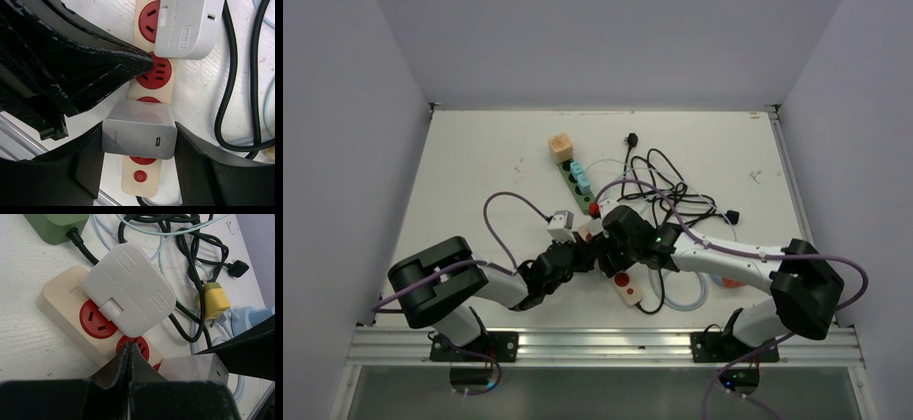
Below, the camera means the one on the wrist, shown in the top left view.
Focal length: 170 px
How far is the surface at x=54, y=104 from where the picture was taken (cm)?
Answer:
11.8
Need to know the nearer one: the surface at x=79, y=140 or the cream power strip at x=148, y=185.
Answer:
surface at x=79, y=140
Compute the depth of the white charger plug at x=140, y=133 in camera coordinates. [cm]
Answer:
12.2
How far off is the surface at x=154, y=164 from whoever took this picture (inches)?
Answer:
7.6
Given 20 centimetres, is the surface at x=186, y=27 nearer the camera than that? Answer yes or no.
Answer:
Yes
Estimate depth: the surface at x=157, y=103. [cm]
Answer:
16.8
